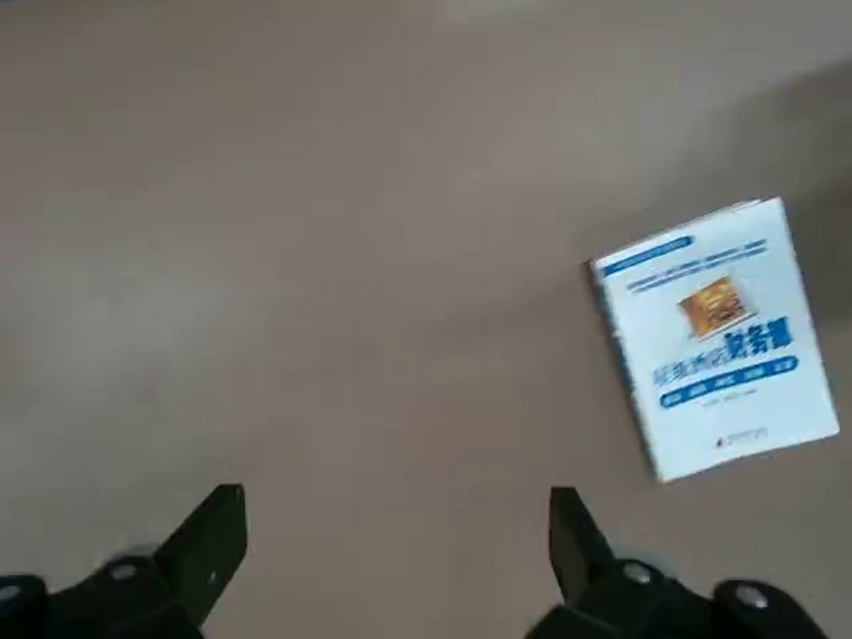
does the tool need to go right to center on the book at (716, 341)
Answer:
yes
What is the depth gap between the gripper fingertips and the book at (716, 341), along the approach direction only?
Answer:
The book at (716, 341): 0.345 m.
